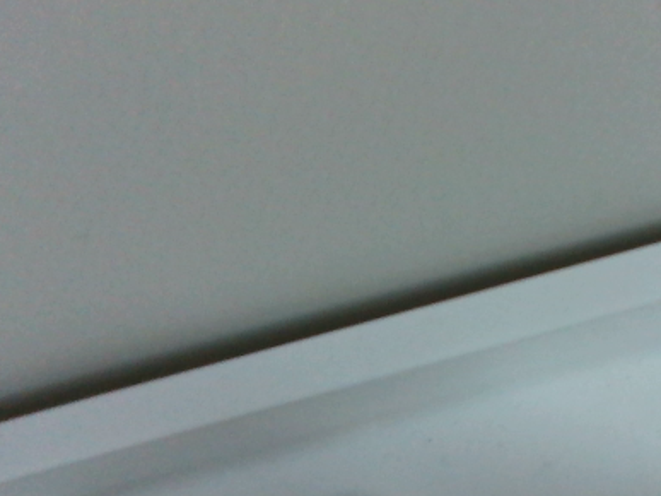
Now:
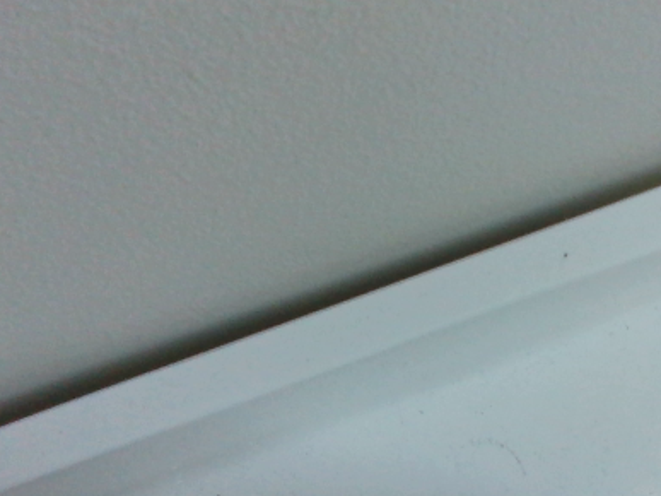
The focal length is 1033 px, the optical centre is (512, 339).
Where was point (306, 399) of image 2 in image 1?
[533, 351]
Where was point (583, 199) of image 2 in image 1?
out of view
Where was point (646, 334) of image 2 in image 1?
out of view
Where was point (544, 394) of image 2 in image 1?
out of view
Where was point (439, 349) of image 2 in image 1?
out of view
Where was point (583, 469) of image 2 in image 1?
out of view
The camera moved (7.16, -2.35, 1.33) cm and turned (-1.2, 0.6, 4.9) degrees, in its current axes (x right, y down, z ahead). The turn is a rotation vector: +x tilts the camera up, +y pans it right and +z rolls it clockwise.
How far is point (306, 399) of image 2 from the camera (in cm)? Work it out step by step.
In image 1: (533, 351)
Lens distortion: small
With the camera's turn undone = (533, 351) rotated by (1.2, -0.6, -4.9) degrees = (522, 328)
Shift in x = 522 - 306 = 216 px
Pixels from centre = 522 - 512 = 10 px
Depth = (focal length × move right - pixels from centre × move ahead) / shift = (1033 × 7.16 - 10 × 1.33) / 216 = (7396.28 - 13.3) / 216 = 7382.98 / 216 = 34.2 cm
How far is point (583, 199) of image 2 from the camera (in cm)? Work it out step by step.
In image 1: out of view, so can't triangulate
Estimated depth ≈ 32.8 cm
